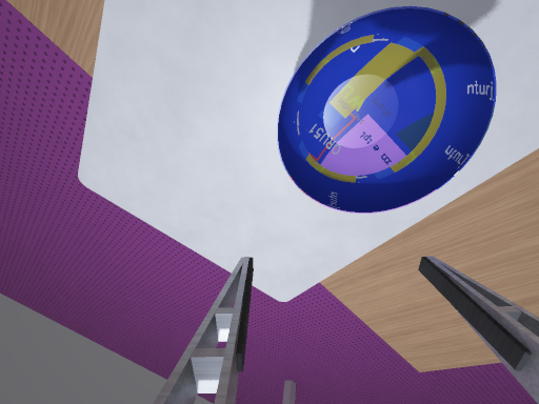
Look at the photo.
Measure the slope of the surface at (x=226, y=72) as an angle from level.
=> approximately 0 deg
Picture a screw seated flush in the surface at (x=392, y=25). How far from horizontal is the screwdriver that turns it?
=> approximately 23 deg
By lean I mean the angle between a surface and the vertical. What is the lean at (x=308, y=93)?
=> approximately 44 deg
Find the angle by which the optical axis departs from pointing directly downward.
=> approximately 35 deg
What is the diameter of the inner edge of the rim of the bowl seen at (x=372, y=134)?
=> approximately 143 millimeters
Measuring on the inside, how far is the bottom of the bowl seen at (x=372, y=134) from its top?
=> approximately 66 millimeters
